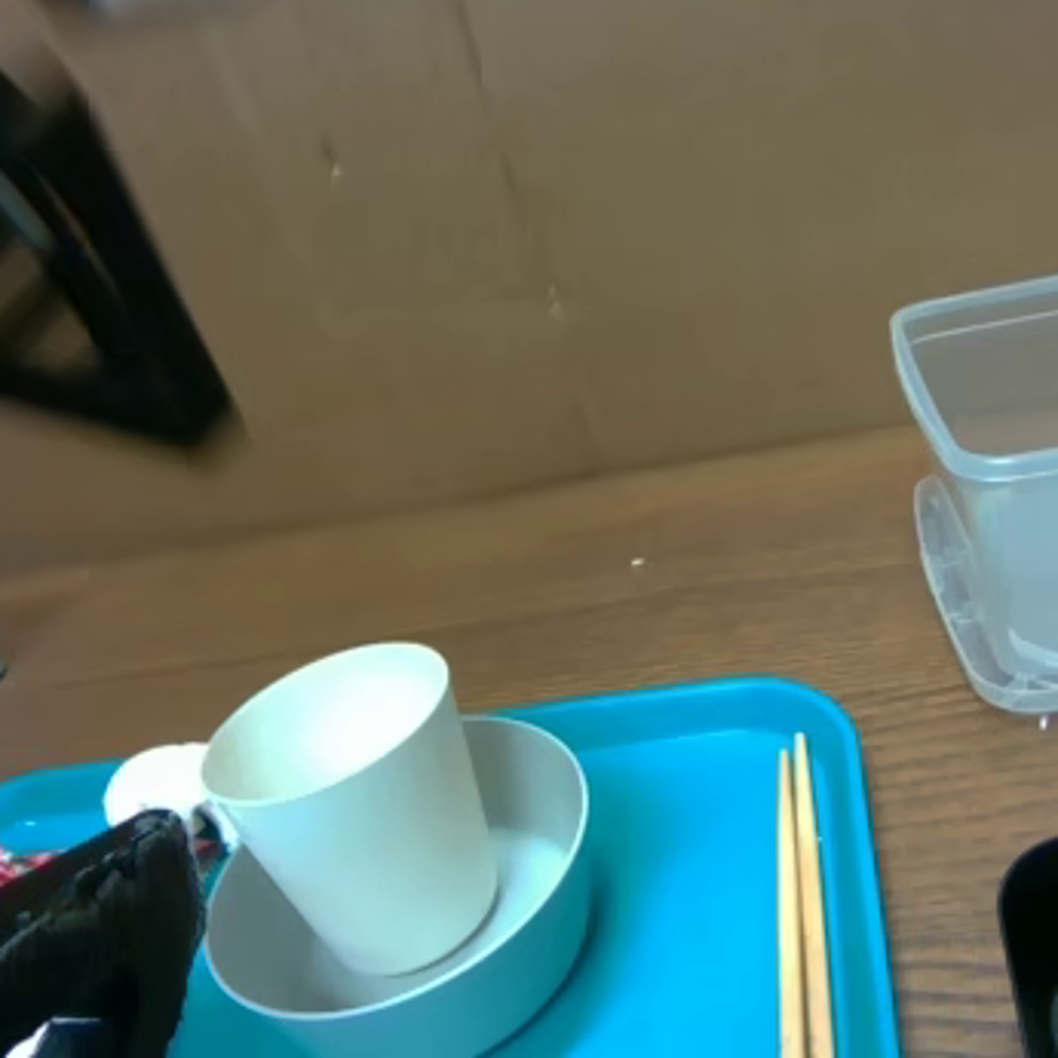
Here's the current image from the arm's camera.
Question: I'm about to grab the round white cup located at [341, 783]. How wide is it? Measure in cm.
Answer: ~6.8 cm.

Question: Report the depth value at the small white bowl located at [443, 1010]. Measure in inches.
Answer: ~10.6 in.

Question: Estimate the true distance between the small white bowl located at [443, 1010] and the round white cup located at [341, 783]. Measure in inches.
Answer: ~2.6 in.

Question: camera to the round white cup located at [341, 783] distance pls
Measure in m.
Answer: ~0.273 m.

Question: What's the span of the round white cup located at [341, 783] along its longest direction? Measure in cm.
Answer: ~10.1 cm.

